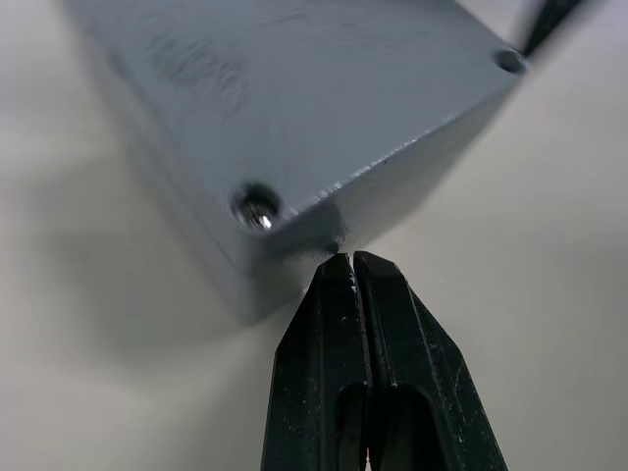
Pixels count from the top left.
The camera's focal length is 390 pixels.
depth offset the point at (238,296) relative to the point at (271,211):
0.03 m
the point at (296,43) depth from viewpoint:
0.07 m
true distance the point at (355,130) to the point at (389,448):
0.05 m
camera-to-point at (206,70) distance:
0.07 m
